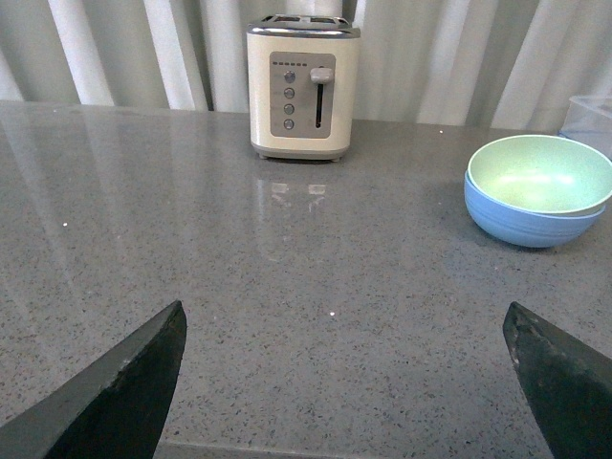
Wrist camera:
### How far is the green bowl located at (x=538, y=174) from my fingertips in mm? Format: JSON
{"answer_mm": 438}

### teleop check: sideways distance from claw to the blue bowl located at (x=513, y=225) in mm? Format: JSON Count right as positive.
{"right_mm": 197}

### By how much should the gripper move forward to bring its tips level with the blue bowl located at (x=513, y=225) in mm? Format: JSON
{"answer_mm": 252}

